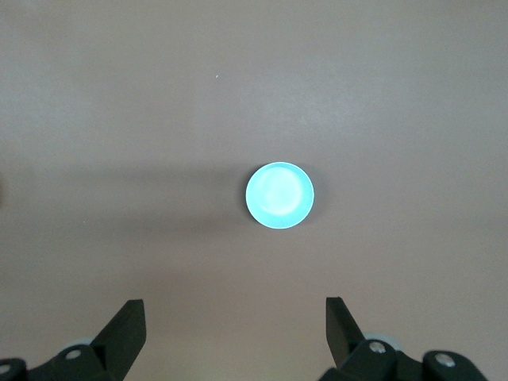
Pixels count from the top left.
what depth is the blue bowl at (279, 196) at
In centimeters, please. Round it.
About 58 cm from the camera.

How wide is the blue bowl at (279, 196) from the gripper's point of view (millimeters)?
My estimate is 125 mm.

